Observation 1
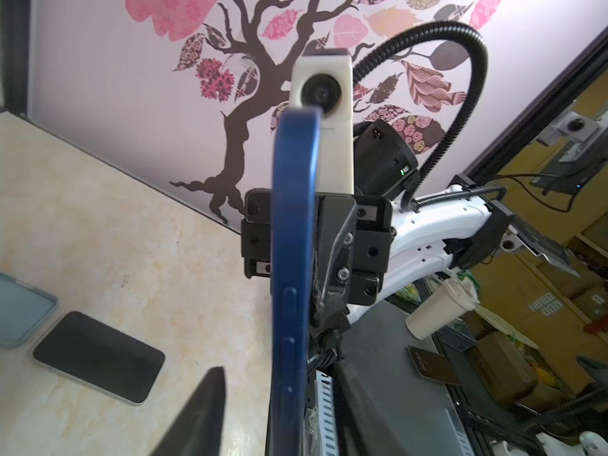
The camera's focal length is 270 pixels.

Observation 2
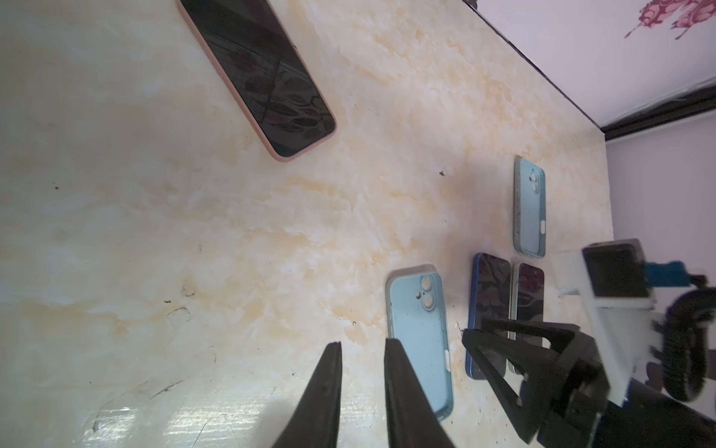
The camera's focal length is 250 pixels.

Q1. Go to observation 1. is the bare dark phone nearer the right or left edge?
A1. Left.

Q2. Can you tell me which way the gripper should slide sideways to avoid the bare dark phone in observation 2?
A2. Left.

